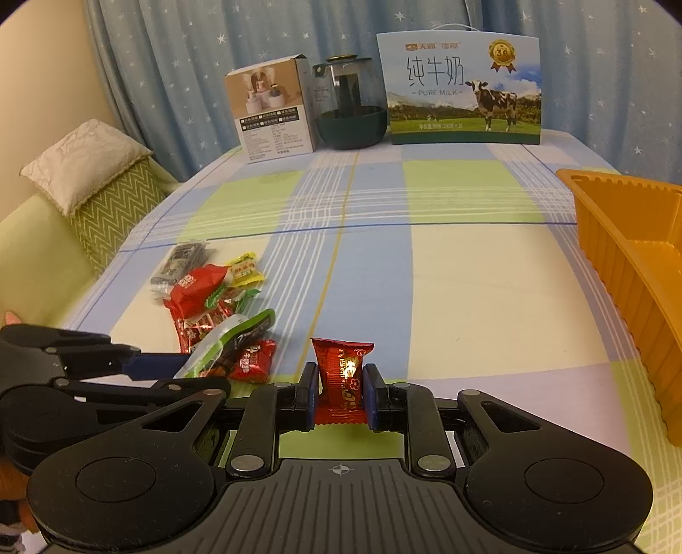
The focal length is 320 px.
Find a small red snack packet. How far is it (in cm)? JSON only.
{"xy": [339, 360], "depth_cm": 14.6}
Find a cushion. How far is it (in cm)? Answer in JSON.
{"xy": [107, 218], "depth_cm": 91.7}
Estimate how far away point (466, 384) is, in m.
0.18
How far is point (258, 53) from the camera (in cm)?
74.1
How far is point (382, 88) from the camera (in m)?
0.46
